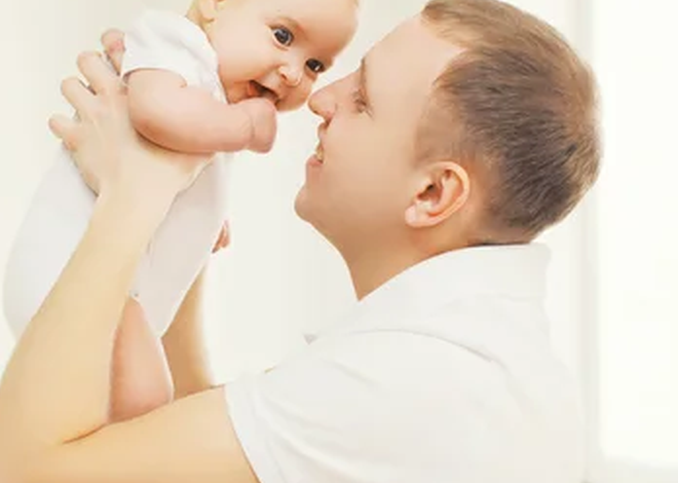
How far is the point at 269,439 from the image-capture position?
961 mm

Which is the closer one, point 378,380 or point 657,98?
point 378,380

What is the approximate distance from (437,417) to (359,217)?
10.6 inches

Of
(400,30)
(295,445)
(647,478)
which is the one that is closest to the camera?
(295,445)

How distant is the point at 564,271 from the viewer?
219 centimetres

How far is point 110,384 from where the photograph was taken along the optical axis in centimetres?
110

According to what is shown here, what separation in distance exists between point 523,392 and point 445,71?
0.32 m

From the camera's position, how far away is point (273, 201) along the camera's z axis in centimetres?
239

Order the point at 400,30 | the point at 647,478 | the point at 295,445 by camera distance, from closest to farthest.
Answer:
the point at 295,445 < the point at 400,30 < the point at 647,478

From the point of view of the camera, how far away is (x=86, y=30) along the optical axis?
2.52 metres

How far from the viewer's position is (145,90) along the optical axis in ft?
3.86

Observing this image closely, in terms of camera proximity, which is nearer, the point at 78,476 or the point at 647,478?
the point at 78,476

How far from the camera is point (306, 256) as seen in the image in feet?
8.09

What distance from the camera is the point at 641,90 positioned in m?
2.18

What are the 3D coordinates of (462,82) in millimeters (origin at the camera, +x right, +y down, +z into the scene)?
(119, -153, 1081)

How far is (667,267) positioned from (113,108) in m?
1.28

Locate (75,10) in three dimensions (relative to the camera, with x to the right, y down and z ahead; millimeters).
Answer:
(-594, -520, 2505)

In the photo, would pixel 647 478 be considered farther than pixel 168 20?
Yes

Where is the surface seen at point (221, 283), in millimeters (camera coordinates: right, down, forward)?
(-250, 89, 2365)

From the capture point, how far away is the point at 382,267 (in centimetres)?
119

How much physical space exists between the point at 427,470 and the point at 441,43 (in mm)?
418

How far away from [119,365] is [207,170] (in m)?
0.29

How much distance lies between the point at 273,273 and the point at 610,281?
0.71 m
